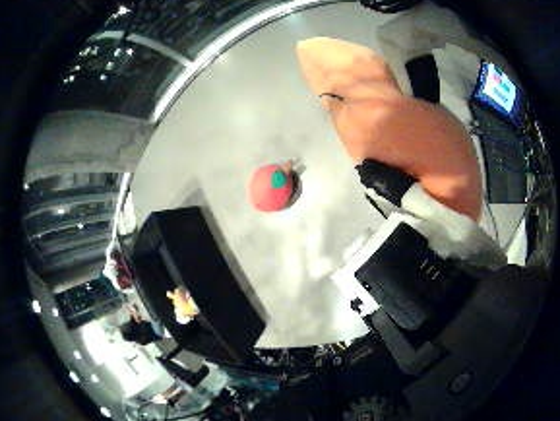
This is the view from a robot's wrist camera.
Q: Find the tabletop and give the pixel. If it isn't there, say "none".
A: 223,111
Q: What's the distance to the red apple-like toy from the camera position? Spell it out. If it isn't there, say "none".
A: Twenty-three centimetres
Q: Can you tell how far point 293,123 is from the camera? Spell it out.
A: Twenty-seven centimetres
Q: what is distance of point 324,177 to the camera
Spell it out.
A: Twenty-six centimetres
